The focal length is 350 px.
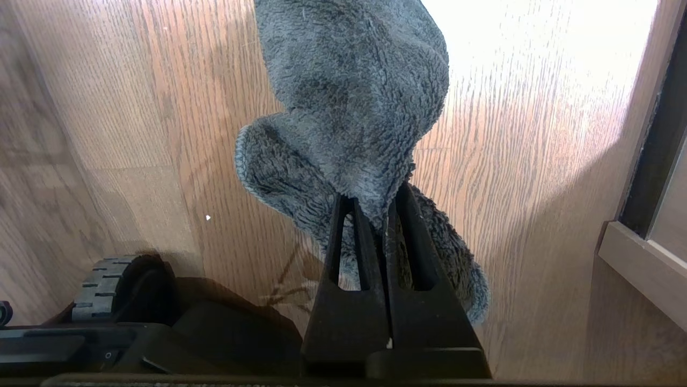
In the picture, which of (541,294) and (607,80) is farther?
(541,294)

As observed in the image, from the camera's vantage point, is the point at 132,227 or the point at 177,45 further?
the point at 132,227

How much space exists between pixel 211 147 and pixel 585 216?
55.0 centimetres

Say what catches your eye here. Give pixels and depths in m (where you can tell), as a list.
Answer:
- wood floor (107, 107): 0.448 m
- fuzzy grey cloth (349, 97)

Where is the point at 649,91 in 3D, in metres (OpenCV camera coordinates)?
(0.390, -0.142, 0.434)

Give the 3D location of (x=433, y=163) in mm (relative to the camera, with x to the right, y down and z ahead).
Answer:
(122, -50, 473)

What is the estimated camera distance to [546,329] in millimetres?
595

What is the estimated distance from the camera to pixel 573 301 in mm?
567

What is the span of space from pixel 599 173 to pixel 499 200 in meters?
0.140

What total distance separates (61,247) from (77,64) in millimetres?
298

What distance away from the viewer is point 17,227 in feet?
1.734

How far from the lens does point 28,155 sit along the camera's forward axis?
0.479m

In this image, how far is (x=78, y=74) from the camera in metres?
0.430

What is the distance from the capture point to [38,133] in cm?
46.6

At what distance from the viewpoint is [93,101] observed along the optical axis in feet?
1.461

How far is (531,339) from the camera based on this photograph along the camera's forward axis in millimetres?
607

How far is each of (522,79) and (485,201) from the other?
6.74 inches
